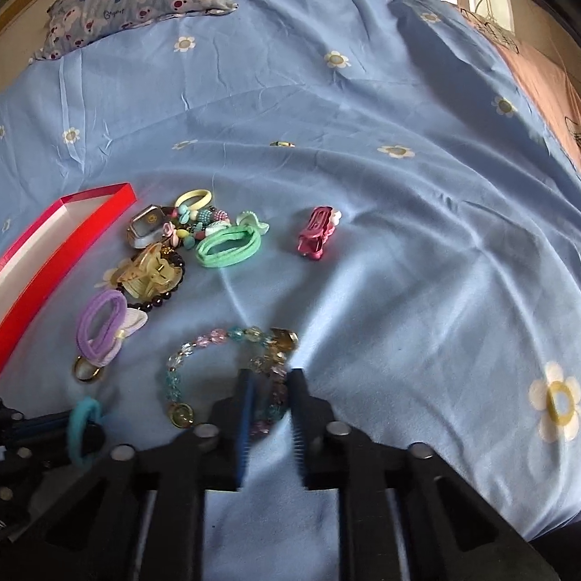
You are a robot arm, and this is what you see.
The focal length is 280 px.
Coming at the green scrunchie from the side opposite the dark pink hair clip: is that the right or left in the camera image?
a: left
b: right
a
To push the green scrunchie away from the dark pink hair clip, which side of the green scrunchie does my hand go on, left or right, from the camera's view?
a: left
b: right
b
